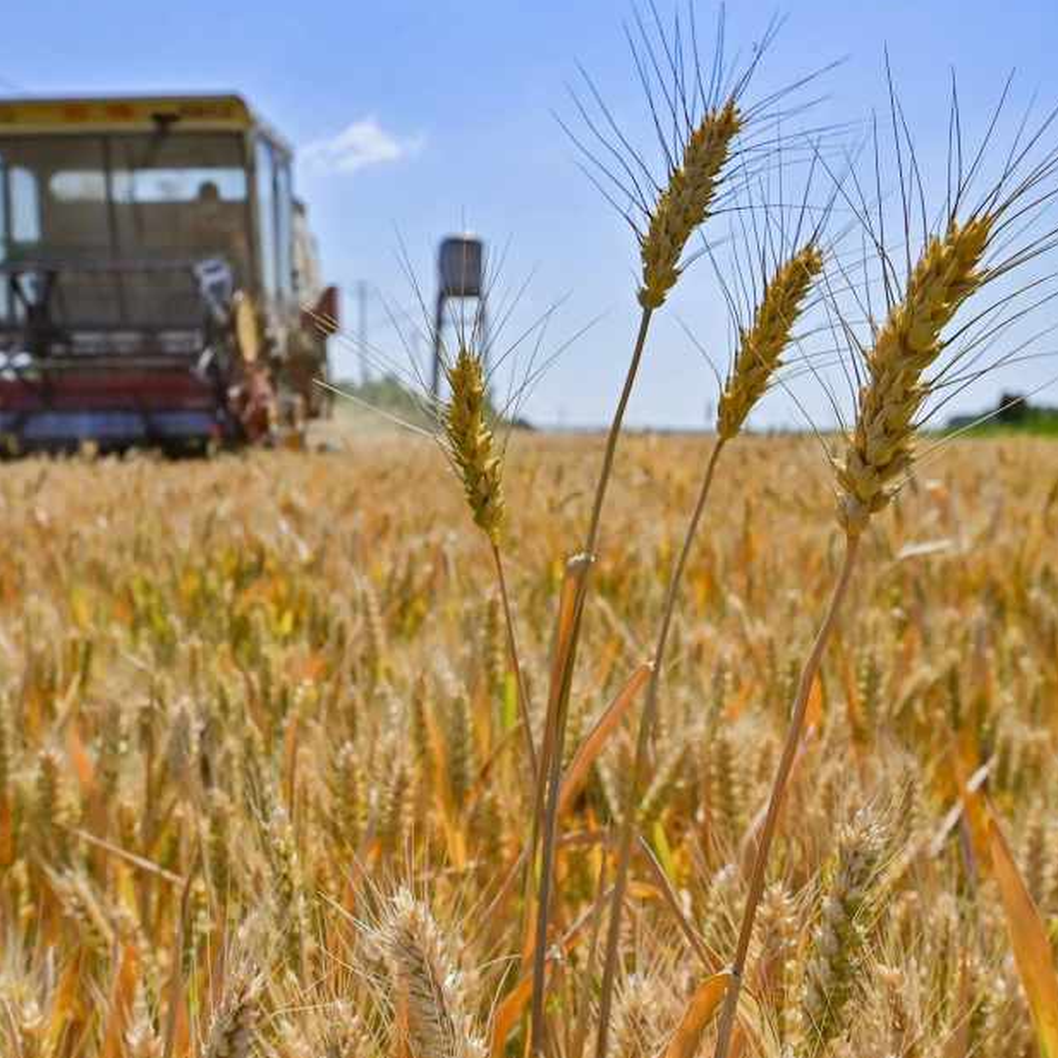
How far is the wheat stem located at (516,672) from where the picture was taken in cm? 54.3 cm
